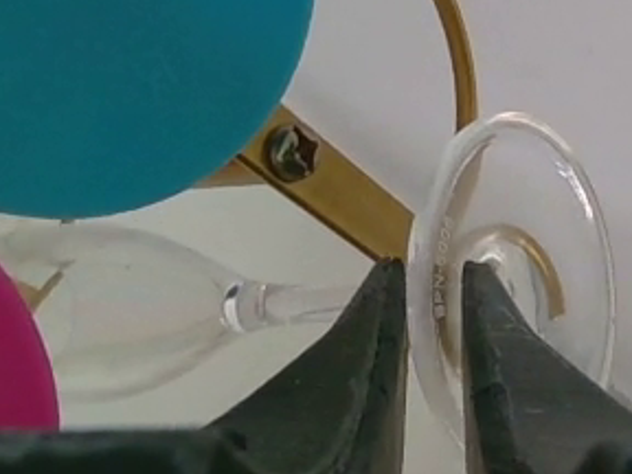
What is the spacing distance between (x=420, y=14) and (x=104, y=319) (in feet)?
0.71

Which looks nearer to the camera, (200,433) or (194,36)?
(200,433)

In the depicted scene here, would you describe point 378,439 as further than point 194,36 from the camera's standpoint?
No

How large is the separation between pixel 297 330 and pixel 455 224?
391 millimetres

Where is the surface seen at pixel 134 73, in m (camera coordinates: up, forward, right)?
(0.021, 0.112, -0.023)

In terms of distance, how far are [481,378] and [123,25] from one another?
62 millimetres

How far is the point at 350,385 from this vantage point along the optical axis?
9.3 cm

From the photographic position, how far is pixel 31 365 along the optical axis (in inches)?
4.16

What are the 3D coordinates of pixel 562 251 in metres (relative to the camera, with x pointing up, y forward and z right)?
(-0.003, 0.176, 0.052)

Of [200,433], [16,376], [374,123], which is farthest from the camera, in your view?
[374,123]

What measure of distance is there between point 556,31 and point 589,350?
0.767 feet

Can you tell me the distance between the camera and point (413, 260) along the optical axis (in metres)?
0.15

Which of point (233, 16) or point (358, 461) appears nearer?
point (358, 461)

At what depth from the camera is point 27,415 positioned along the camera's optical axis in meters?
0.10

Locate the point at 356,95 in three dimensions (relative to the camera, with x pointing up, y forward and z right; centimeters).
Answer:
(8.3, 49.7, 2.4)

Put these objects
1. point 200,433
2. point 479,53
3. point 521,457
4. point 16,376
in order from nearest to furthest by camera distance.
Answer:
point 200,433 → point 521,457 → point 16,376 → point 479,53

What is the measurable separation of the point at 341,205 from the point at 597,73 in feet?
0.92

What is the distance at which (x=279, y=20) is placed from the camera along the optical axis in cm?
12.3

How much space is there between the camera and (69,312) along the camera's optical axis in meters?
0.45

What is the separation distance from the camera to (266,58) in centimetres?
12.2

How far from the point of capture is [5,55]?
0.337ft

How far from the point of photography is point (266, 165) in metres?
0.14
